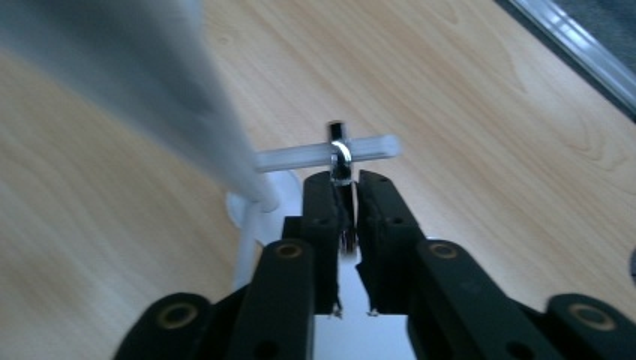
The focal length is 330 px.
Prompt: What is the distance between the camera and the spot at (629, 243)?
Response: 26 centimetres.

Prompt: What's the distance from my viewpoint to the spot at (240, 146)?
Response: 10 centimetres.

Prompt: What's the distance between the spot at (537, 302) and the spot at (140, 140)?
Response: 34 centimetres.

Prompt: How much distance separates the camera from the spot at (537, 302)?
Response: 25 centimetres.

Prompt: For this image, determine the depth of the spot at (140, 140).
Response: 26 centimetres.

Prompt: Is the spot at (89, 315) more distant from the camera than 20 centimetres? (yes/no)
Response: Yes.

